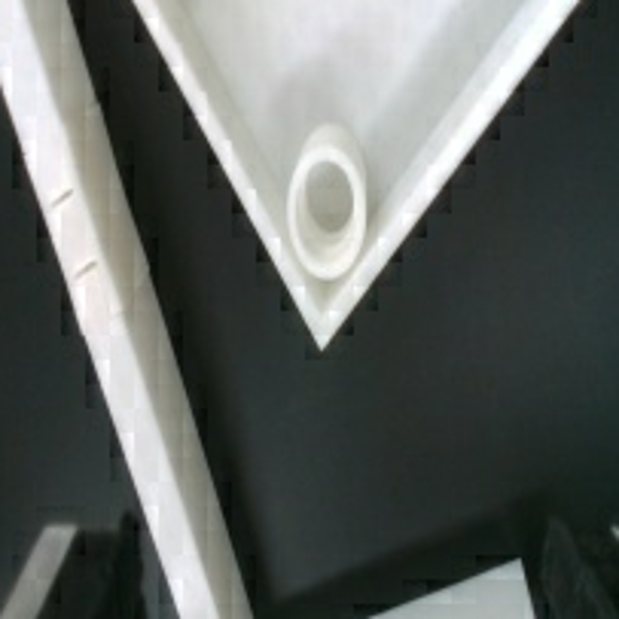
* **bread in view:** NO.
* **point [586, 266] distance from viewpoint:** 22.0 centimetres.
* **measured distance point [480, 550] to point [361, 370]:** 8.4 centimetres.
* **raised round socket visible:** YES.
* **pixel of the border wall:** [102, 306]
